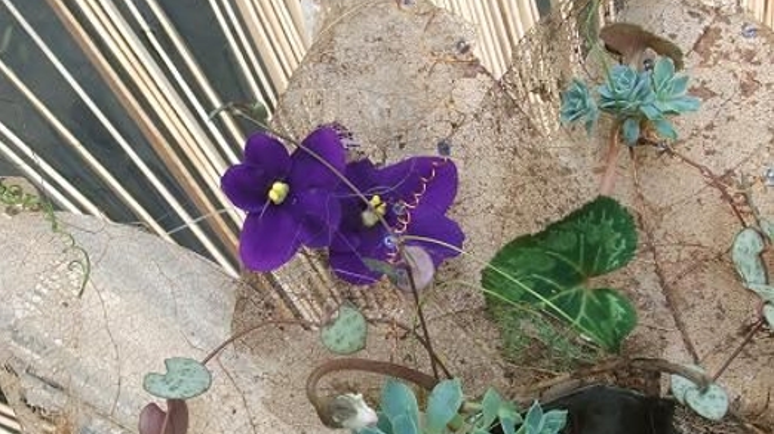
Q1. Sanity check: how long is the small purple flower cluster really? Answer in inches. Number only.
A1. 2.6

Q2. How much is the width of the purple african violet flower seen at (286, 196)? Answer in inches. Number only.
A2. 1.7

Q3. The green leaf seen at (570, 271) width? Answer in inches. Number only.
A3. 1.6

